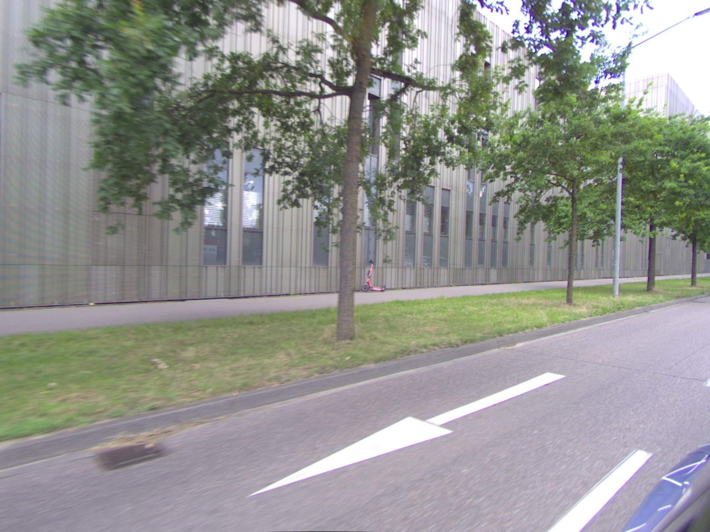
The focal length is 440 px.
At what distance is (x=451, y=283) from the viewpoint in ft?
72.1

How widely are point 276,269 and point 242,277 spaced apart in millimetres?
1272

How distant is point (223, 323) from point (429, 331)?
4.14 metres

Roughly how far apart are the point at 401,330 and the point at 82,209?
818 centimetres

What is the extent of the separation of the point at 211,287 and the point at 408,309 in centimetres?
581

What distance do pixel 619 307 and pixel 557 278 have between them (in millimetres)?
18396

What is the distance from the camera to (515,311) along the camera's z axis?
11.9 metres

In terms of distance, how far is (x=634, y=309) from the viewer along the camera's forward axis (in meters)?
14.1

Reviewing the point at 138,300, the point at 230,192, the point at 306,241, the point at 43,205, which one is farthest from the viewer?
the point at 306,241

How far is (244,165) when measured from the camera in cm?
1363

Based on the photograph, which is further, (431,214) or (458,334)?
(431,214)

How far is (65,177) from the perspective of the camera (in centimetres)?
1013

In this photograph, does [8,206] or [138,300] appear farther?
[138,300]

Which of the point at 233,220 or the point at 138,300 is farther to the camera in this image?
the point at 233,220

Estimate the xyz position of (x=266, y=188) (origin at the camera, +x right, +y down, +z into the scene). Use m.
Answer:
(-2.91, -2.45, 14.29)

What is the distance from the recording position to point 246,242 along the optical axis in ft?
45.2

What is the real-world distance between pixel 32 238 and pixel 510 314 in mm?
11635

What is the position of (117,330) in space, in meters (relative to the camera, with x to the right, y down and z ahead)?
(-4.26, 1.12, 7.63)

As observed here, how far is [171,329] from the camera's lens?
8.16m

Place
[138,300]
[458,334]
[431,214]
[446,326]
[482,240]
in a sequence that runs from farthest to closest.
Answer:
[482,240], [431,214], [138,300], [446,326], [458,334]

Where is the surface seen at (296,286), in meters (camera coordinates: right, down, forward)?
(-2.05, 0.67, 15.17)

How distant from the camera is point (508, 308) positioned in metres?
12.6

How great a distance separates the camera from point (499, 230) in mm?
25097
